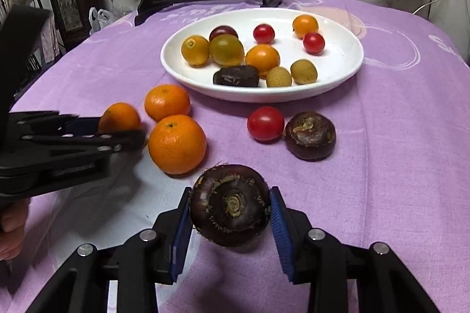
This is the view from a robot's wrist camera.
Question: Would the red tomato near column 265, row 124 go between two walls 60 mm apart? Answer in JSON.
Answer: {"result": true}

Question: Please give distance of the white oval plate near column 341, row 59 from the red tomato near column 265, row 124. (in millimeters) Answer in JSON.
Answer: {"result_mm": 160}

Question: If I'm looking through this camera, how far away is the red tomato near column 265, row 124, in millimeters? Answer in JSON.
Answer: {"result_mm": 171}

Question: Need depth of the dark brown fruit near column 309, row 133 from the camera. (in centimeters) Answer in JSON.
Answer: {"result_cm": 15.9}

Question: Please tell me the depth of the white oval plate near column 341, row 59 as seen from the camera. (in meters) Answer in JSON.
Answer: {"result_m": 0.244}

